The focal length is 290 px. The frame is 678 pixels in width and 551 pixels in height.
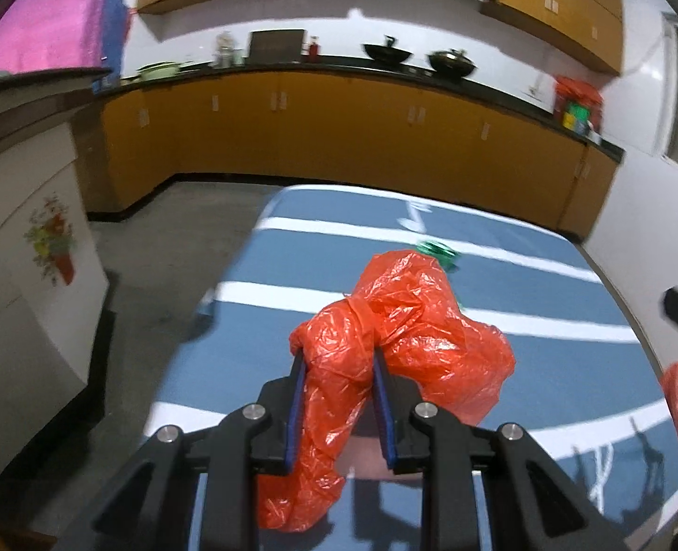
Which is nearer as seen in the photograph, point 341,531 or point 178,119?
point 341,531

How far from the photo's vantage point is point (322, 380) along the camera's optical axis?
0.324 feet

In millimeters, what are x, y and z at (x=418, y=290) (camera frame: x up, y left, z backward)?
(-7, -38, -134)

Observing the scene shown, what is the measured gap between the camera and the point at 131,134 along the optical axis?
115.5 centimetres

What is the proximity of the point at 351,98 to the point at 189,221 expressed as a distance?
3.564ft

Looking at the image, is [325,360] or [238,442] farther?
[325,360]

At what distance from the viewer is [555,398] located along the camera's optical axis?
7.12 inches

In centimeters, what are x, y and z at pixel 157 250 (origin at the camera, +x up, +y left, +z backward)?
(12.5, 84.0, -113.7)

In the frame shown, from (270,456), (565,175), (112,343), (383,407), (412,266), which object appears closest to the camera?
(270,456)

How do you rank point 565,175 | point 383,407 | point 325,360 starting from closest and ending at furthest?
point 383,407 → point 325,360 → point 565,175

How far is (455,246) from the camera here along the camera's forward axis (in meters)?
0.355

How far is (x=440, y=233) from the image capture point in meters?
0.378

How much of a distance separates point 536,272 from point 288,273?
1.080 ft

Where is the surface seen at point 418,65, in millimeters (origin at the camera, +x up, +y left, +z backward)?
(1489, -551, -1575)

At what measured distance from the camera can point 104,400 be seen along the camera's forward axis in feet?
1.868

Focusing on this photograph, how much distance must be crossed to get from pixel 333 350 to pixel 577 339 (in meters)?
0.310

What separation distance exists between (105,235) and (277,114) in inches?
47.28

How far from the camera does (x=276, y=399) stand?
79 millimetres

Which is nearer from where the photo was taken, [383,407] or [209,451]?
[209,451]

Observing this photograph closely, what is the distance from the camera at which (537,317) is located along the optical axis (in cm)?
26.1

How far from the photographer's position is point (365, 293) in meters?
0.134

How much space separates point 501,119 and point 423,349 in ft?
5.701

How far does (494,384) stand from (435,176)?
1.680 meters
